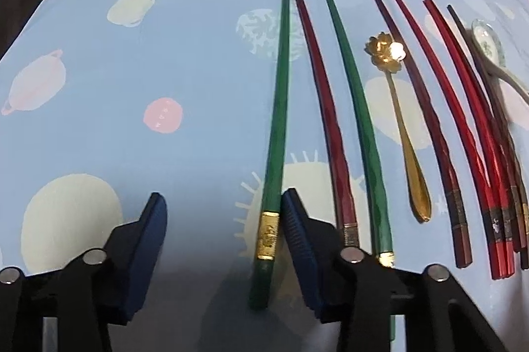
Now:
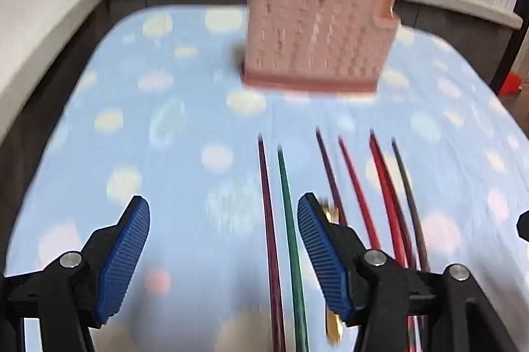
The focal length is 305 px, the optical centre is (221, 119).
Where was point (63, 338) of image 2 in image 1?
on the gripper
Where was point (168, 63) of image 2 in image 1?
out of view
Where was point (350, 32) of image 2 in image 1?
out of view
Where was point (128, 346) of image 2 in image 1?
[108, 213]
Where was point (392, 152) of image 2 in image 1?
[450, 17]
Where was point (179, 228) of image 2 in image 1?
[199, 48]
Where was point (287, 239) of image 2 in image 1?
[345, 70]
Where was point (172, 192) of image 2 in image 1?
[192, 13]
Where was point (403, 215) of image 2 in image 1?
[474, 74]
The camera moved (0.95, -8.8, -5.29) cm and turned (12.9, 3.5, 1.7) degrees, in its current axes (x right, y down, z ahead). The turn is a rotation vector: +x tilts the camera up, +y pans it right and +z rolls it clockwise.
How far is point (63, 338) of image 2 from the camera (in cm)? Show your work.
In image 1: it moves with the camera, so can't triangulate
Depth by eye ≈ 4.6 cm
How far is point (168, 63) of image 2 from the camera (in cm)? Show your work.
In image 1: out of view, so can't triangulate
Depth by eye ≈ 40.3 cm
